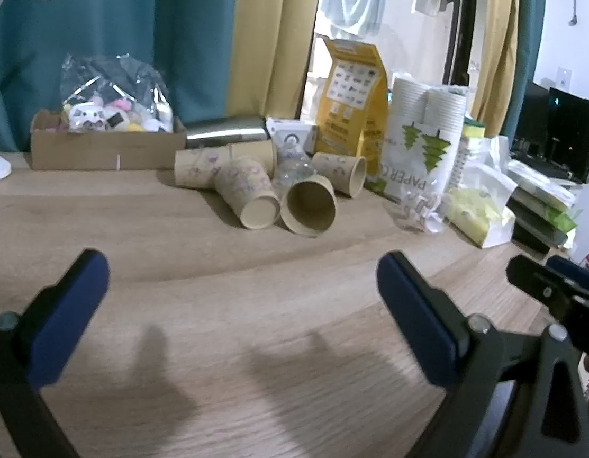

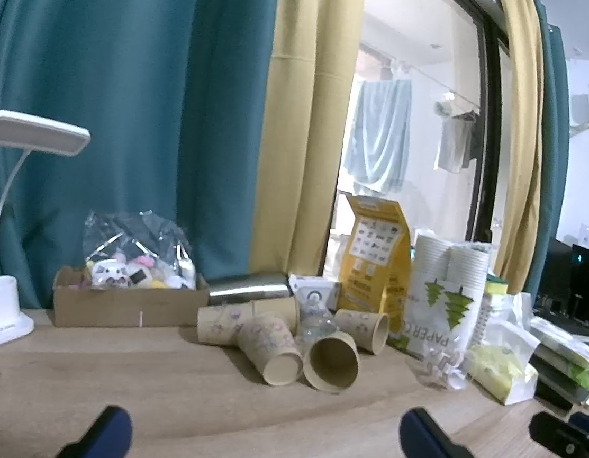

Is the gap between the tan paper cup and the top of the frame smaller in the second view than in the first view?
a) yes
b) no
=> b)
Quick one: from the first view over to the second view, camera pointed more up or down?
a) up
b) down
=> a)
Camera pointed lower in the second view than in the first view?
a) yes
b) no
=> b)
